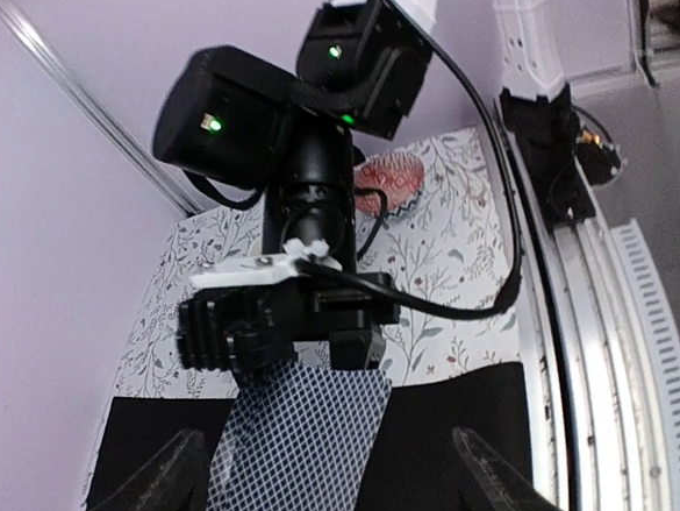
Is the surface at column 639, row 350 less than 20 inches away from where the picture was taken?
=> Yes
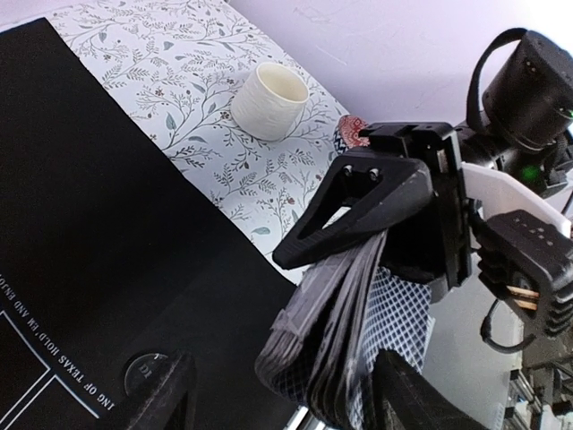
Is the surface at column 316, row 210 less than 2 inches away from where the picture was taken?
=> No
